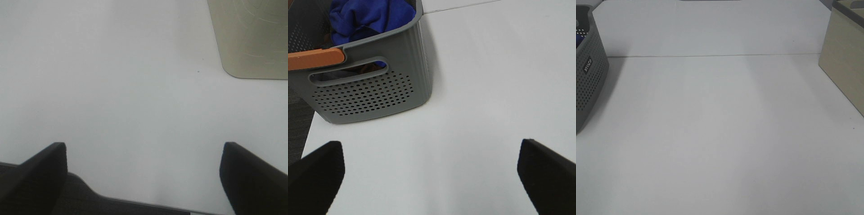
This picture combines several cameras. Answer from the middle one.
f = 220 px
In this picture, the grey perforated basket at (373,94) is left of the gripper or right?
left

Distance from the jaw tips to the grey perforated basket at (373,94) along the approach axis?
26.4 centimetres

